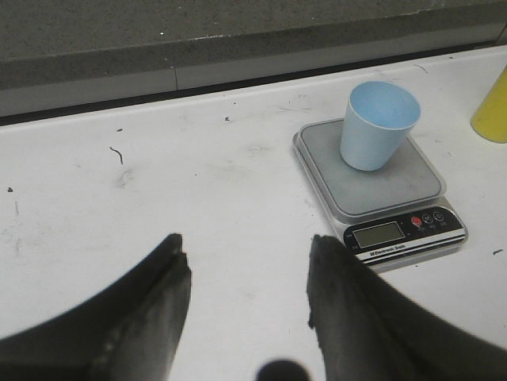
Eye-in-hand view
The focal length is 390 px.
1. If the image were mistakenly rotated a full 360 degrees, which side of centre would the yellow bottle located at (488, 121) land on, right or left?
Right
2. Once the image is turned upside down by a half-turn rotation, is the yellow bottle located at (488, 121) on the right or left of the cup?
Left
